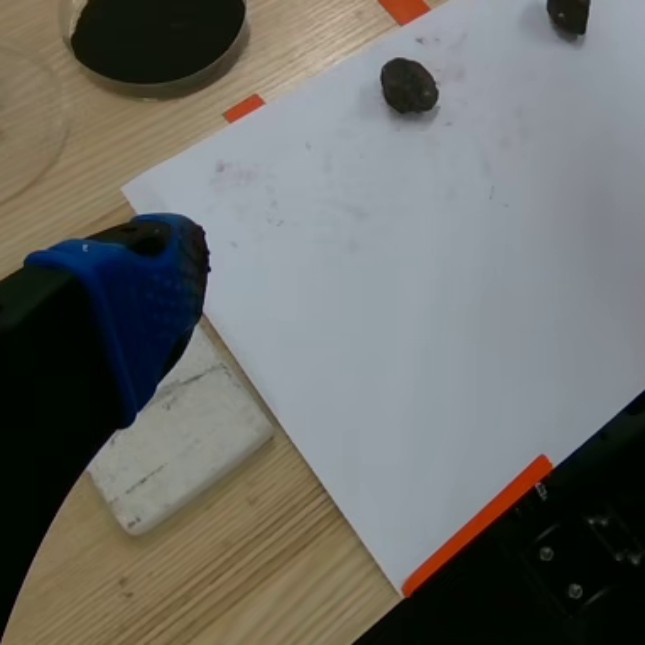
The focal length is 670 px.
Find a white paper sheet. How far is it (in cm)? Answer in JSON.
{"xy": [515, 223], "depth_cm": 31.0}
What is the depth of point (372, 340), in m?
0.284
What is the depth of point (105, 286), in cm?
8.5
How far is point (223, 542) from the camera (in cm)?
25.0
